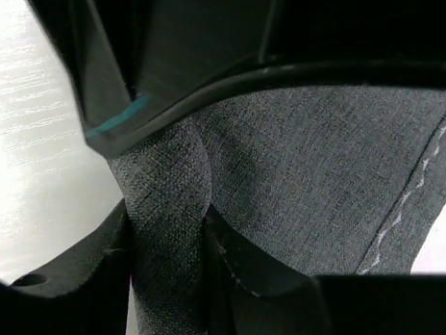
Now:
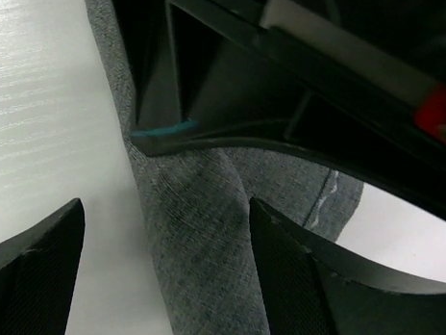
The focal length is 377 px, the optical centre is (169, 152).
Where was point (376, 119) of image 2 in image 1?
on the gripper
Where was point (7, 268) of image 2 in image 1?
on the gripper
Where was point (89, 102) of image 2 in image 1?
hidden
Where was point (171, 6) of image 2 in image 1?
moved
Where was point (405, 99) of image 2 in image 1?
moved
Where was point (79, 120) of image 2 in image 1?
hidden
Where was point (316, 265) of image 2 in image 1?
on the gripper
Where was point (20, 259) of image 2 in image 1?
on the gripper
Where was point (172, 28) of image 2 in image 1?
moved
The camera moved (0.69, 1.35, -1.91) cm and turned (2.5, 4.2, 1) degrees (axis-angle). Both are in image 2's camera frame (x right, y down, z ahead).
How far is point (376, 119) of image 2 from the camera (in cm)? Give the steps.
Same point in image 1: it moves with the camera, so can't triangulate
Depth ≈ 5.7 cm
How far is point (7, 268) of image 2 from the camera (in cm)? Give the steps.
Same point in image 1: it moves with the camera, so can't triangulate
Depth ≈ 8.2 cm
